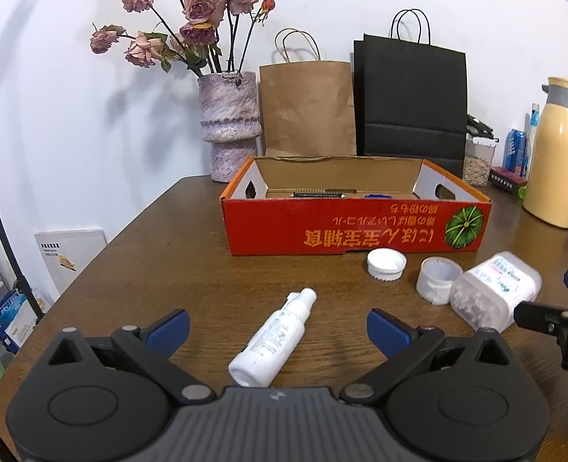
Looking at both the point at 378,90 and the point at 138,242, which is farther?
the point at 378,90

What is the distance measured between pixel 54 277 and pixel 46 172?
477 mm

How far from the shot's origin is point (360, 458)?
37 mm

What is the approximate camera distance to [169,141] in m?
0.66

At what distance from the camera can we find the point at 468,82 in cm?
54.9

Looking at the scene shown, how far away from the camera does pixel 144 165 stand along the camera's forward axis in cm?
69.2

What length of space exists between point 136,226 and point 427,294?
0.42 meters

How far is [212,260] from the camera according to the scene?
1.020 ft

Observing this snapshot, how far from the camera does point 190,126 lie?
64.5 cm

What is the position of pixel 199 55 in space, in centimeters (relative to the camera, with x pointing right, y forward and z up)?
(-17.1, 46.9, 36.2)

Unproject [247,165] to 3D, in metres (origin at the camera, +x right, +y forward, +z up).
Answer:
(-0.057, 0.427, 0.103)

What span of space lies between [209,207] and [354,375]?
370 mm

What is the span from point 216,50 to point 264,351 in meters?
0.52

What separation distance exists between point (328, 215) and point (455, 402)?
0.814ft

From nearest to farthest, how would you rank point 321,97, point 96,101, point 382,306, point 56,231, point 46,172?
point 382,306 → point 321,97 → point 96,101 → point 46,172 → point 56,231

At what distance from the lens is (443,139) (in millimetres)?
521

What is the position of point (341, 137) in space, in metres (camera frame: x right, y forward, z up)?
(0.125, 0.574, 0.204)

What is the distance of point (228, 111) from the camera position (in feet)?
1.68

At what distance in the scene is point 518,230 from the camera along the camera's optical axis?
35.7cm

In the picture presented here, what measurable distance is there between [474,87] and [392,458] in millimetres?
845

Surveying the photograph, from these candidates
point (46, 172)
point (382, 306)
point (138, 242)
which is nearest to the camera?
point (382, 306)

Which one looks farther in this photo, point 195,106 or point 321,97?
point 195,106

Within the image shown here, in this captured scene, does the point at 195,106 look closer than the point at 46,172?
Yes
